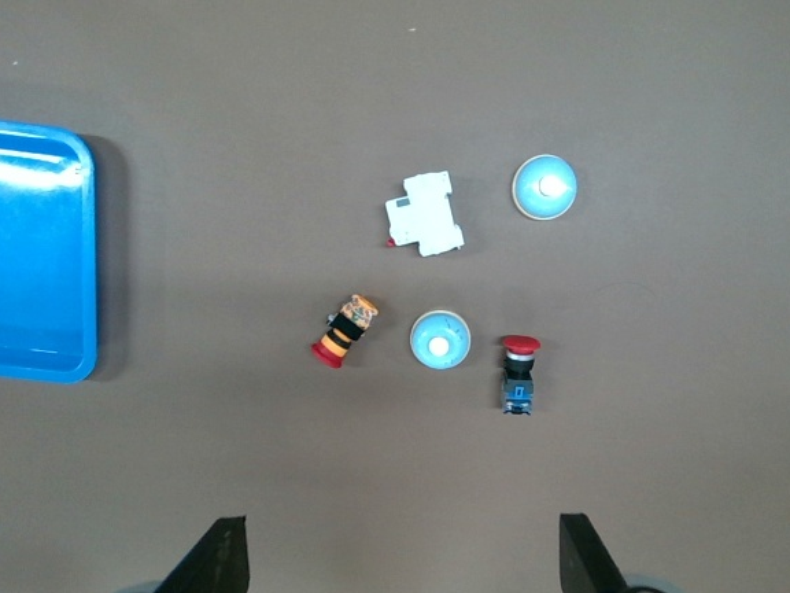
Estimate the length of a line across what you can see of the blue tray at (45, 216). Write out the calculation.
True span ≈ 26.1 cm
Edges: (46, 126), (46, 380)
Span in the image = 380 - 126 = 254 px
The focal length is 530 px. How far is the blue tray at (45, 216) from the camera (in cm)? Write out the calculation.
Depth = focal length × true span / span in the image = 530 × 26.1 / 254 = 54.5 cm
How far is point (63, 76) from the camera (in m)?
0.537
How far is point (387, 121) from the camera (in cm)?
53.6
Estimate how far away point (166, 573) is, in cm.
64.1
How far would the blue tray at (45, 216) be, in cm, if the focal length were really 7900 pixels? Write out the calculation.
Depth = focal length × true span / span in the image = 7900 × 26.1 / 254 = 811.8 cm
